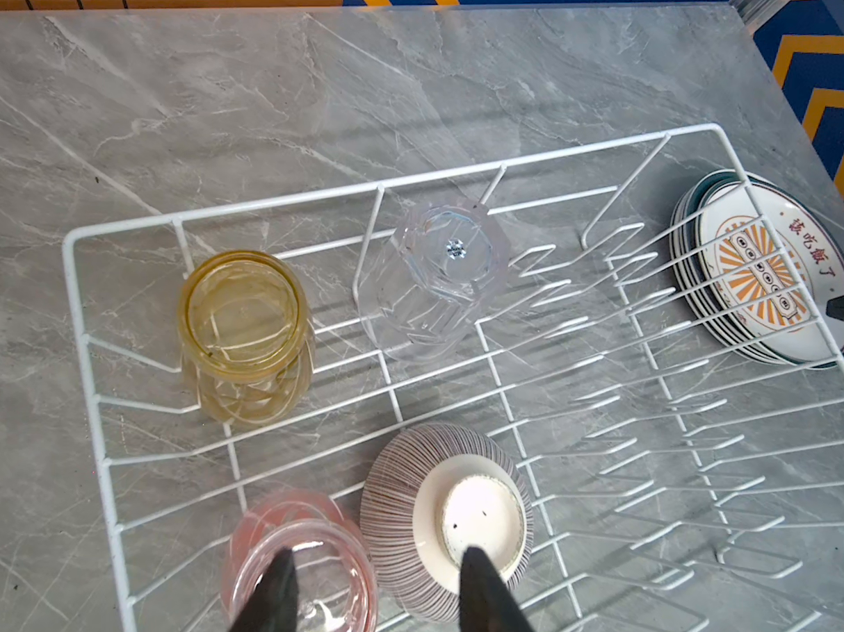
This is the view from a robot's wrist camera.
Under 13 centimetres from my fingertips to the striped bowl at column 445, row 512?
Answer:
No
